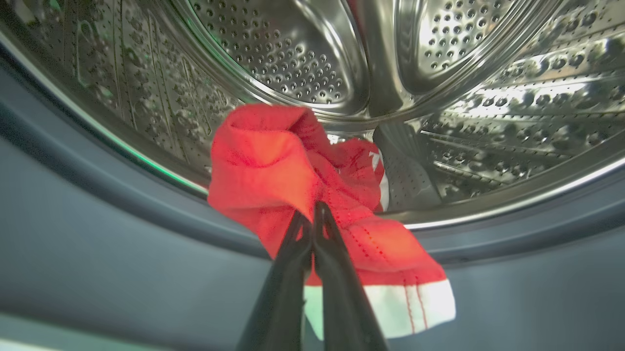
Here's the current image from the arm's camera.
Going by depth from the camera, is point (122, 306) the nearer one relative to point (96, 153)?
yes

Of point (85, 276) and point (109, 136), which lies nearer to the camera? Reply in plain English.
Point (85, 276), I think.

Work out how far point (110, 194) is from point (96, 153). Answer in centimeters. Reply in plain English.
I get 2.8 centimetres.

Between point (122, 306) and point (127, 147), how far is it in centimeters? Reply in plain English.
Best guess: 10.1 centimetres.

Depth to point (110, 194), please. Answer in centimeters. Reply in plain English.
13.7 centimetres from the camera.

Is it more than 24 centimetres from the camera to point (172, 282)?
no

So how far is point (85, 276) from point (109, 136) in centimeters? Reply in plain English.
Best guess: 9.0 centimetres.

